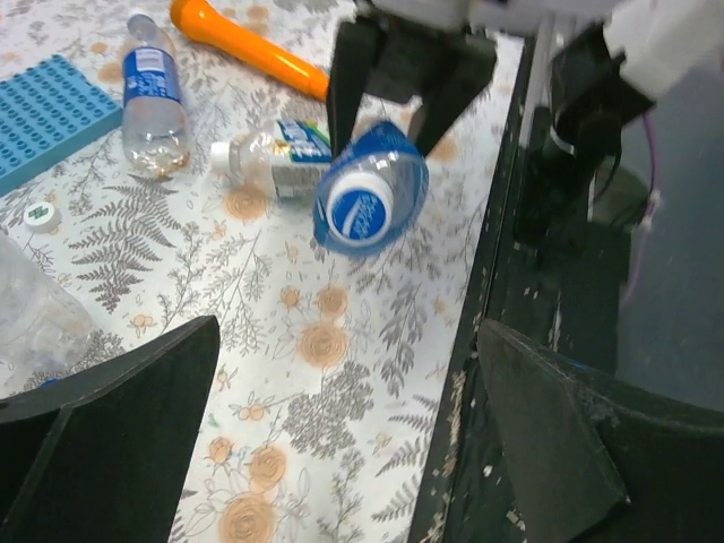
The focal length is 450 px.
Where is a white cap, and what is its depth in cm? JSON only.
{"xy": [41, 217], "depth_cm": 42.1}
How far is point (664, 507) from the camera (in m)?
0.063
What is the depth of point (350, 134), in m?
0.285
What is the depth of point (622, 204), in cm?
46.9
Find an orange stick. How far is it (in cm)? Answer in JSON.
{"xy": [195, 17], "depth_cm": 52.8}
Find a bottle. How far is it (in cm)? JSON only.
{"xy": [156, 136], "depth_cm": 43.0}
